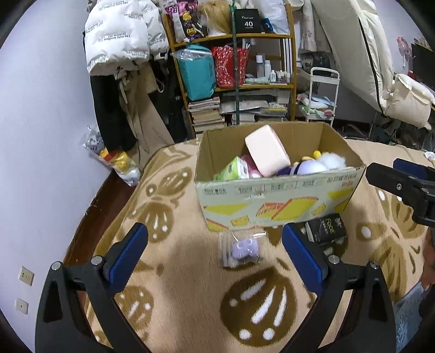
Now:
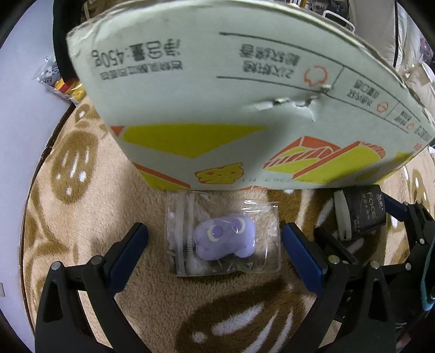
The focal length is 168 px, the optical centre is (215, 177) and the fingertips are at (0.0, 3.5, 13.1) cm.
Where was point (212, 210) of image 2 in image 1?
[238, 238]
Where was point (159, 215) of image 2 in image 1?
[214, 242]
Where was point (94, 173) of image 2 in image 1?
[173, 226]
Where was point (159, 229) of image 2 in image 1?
[215, 248]
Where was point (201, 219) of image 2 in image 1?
[233, 242]
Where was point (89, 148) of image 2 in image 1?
[165, 212]
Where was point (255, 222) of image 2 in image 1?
[258, 240]
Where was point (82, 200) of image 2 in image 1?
[165, 240]
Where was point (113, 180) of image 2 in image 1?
[187, 228]
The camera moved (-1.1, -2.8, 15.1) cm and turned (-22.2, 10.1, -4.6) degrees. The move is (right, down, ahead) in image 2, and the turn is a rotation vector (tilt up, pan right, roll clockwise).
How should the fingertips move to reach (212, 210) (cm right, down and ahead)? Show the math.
Same point in image 1: (238, 238)
Lens distortion: too large to triangulate
Depth by eye ≈ 11.6 cm
Right of the camera = (x - centre x) · depth / focal length = (212 - 215) · 11.6 / 168 = -0.2 cm
Down from the camera = (y - centre y) · depth / focal length = (210 - 177) · 11.6 / 168 = 2.3 cm
Offset = (right, down, depth) - fingertips = (-0.2, 2.3, 11.6) - (0.0, 3.5, 13.1) = (-0.2, -1.2, -1.5) cm
Is that point where the fingertips would close? maybe
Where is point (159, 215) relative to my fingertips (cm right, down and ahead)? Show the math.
Same point in image 1: (214, 242)
Lens distortion: too large to triangulate
Depth by eye ≈ 11.5 cm
Right of the camera ≈ -4.0 cm
Down from the camera ≈ 2.8 cm
Offset = (right, down, depth) - fingertips = (-4.0, 2.8, 11.5) - (0.0, 3.5, 13.1) = (-4.0, -0.7, -1.6) cm
Is that point where the fingertips would close? maybe
